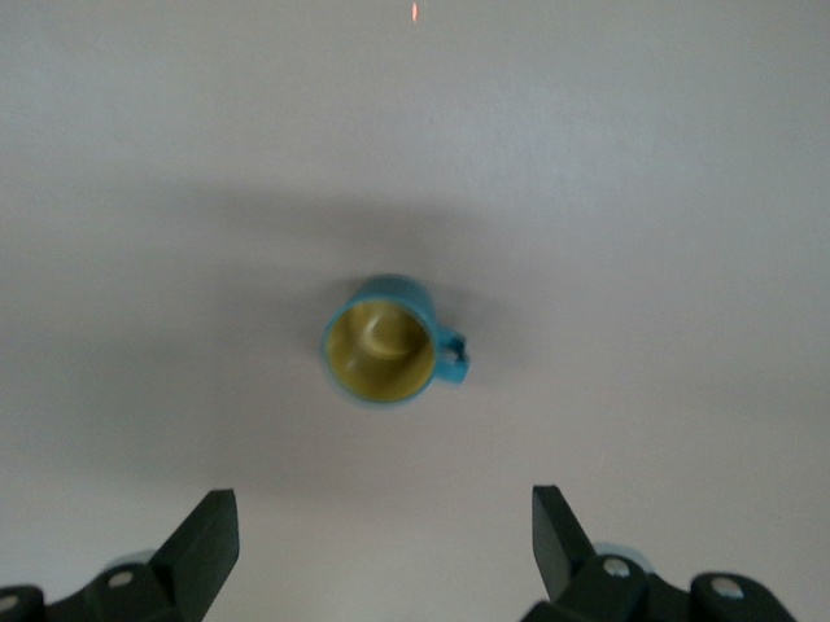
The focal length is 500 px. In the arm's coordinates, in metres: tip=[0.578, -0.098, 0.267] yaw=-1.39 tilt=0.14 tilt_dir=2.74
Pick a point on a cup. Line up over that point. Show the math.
Cup: at (384, 349)
Going straight down, the gripper lands at: (426, 309)
Offset right in the picture ≈ -0.036 m
Offset up in the picture ≈ -0.036 m
Picture right, in the arm's axes = (cos(yaw), sin(yaw)) = (cos(-1.39), sin(-1.39)) = (0.180, -0.984)
Picture up, in the arm's axes = (-sin(yaw), cos(yaw)) = (0.984, 0.180)
Move = offset right · picture right + offset up · picture up = -0.036 · (0.180, -0.984) + (-0.036) · (0.984, 0.180) = (-0.042, 0.029) m
Target = tip + move = (0.578, -0.098) + (-0.042, 0.029) = (0.536, -0.069) m
Distance to move = √((-0.042)² + 0.029²) = 0.051 m
Lined up to begin with (within 0.02 m)? 0.051 ≥ 0.02, so no
